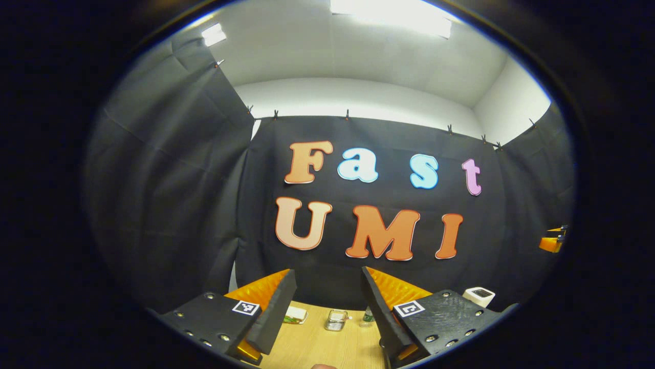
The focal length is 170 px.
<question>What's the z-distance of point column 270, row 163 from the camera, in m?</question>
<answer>0.735</answer>
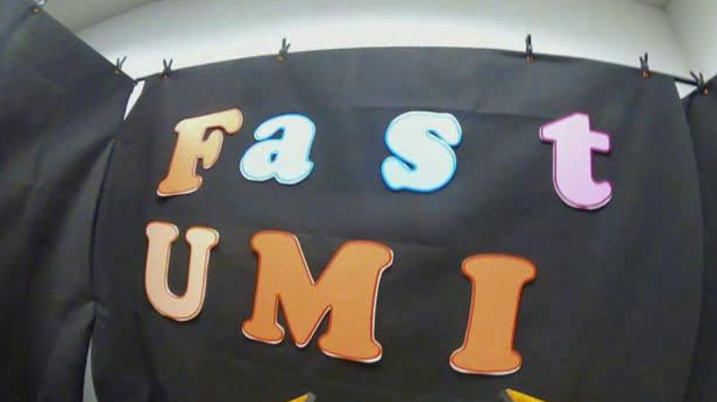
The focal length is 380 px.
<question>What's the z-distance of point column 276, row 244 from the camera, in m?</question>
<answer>0.936</answer>
